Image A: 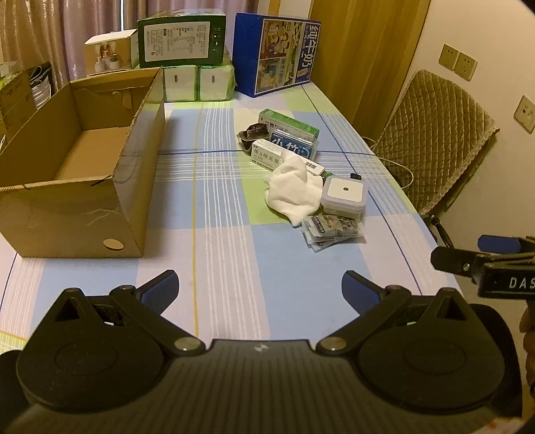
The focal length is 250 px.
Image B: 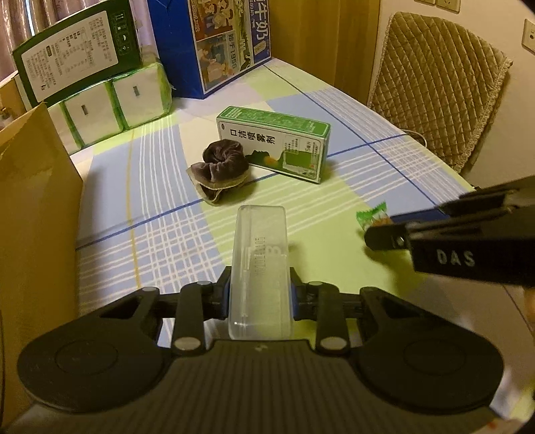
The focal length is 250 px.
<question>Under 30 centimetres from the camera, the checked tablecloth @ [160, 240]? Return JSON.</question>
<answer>{"estimate": true}</answer>
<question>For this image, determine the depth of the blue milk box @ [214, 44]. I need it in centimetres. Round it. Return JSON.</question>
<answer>{"estimate_cm": 37}</answer>
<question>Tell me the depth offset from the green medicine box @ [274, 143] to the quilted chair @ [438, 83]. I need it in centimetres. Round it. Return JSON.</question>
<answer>{"estimate_cm": 28}</answer>
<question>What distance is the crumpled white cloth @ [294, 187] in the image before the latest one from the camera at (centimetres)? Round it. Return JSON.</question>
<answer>{"estimate_cm": 34}</answer>
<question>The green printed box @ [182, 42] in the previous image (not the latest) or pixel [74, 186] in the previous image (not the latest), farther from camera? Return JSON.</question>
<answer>{"estimate": "green printed box @ [182, 42] in the previous image (not the latest)"}</answer>
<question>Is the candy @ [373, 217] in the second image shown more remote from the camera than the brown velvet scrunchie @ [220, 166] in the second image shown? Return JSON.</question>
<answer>{"estimate": false}</answer>
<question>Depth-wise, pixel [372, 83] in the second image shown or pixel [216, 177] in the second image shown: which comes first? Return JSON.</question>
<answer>{"estimate": "pixel [216, 177] in the second image shown"}</answer>
